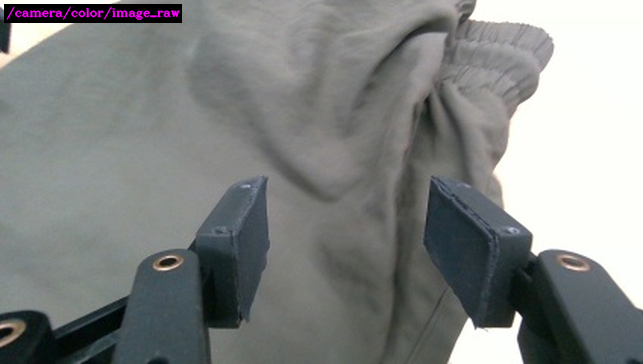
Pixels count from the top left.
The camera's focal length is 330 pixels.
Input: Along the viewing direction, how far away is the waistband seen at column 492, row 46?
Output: About 15.1 cm.
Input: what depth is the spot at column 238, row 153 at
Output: About 14.0 cm.
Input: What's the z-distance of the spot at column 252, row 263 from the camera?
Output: About 7.9 cm.
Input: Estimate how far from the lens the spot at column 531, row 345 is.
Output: About 6.2 cm.
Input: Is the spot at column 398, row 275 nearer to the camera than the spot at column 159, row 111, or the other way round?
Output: The spot at column 398, row 275.
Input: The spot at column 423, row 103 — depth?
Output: About 13.2 cm.
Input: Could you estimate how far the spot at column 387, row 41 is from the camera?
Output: About 14.1 cm.
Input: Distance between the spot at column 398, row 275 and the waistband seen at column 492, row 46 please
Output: About 11.8 cm.
